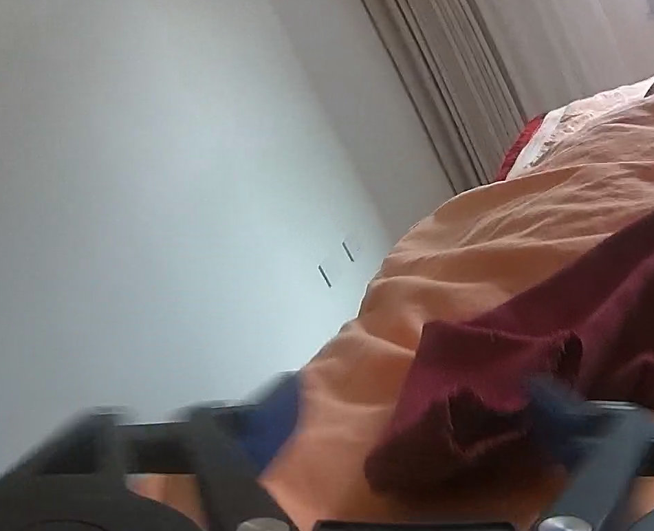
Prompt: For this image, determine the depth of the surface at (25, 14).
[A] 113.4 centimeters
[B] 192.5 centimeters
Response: A

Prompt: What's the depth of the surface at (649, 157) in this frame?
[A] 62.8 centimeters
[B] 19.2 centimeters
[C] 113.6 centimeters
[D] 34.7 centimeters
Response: D

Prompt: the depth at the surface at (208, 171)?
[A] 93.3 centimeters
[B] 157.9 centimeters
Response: B

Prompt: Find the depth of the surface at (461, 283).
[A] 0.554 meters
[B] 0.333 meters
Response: B

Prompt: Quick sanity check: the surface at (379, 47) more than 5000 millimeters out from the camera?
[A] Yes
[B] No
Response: B

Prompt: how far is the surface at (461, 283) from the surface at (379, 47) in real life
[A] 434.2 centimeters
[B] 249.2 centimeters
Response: B

